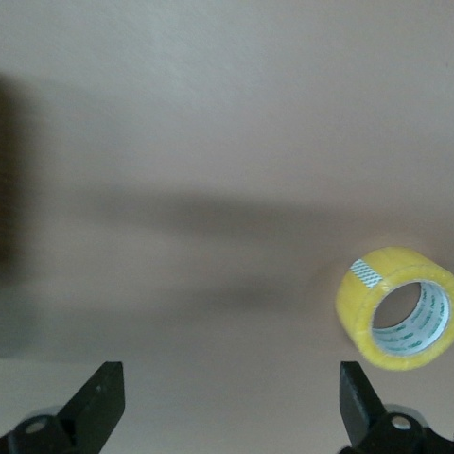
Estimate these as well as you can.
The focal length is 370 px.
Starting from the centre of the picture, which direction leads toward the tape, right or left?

Right.

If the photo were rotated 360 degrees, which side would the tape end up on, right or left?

Right.

